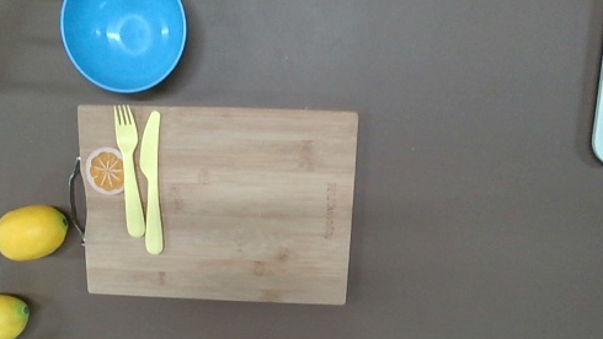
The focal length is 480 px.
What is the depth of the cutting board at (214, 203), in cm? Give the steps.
Physical size: about 32.3 cm
Endpoints: (84, 199), (353, 208)
Size in the image = sqrt((353 - 84)^2 + (208 - 199)^2) = 269 px
Depth = focal length * physical size / size in the image = 480 * 32.3 / 269 = 57.6 cm
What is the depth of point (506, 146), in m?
0.556
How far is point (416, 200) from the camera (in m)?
0.575
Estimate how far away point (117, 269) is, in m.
0.596
